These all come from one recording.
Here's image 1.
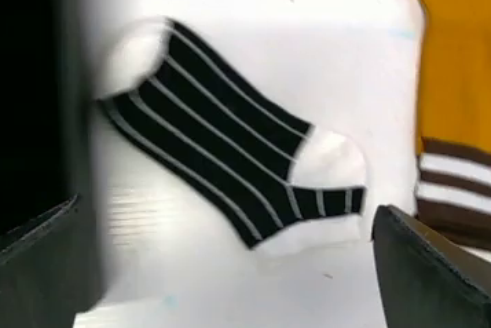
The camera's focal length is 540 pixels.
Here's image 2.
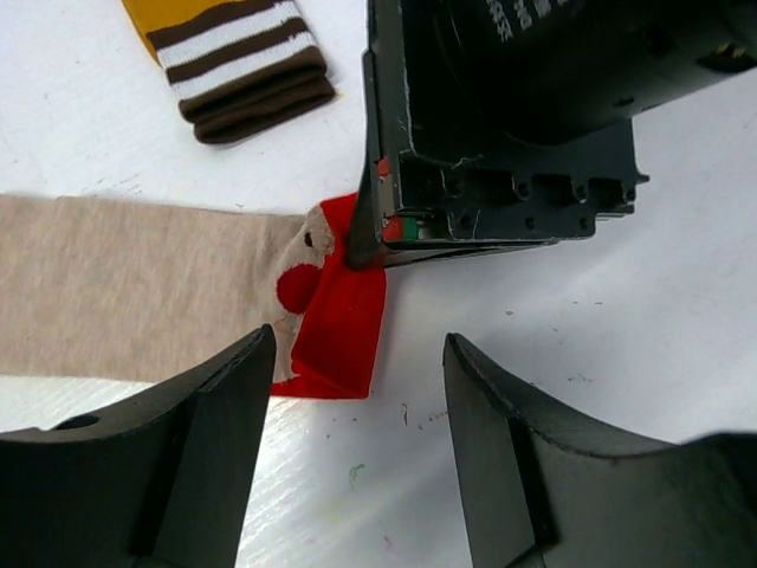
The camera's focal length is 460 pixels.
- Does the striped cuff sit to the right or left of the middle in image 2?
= left
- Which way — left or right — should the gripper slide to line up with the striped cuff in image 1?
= right
